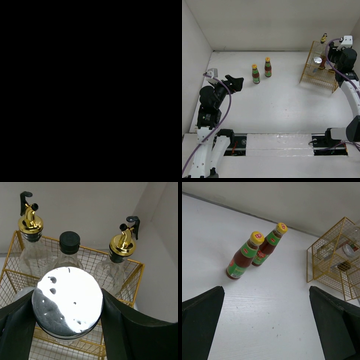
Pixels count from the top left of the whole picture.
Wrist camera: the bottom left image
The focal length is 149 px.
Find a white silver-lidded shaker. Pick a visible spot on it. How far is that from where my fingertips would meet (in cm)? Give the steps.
Where the fingertips would meet: at (68, 292), depth ≈ 14.9 cm
White silver-lidded shaker: at (68, 300), depth ≈ 11.4 cm
Forward = object depth − fingertip depth = 11.4 − 14.9 = -3.5 cm
Right of the fingertips ≈ 0.0 cm
Down from the fingertips ≈ 0.2 cm
Distance = √(forward² + right² + down²) = √((-3.5)² + 0.0² + 0.2²) = 3.5 cm
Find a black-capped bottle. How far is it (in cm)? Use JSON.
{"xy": [69, 242], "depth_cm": 21.5}
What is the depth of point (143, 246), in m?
0.523
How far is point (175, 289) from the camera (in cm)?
37.8
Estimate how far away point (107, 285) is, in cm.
26.3
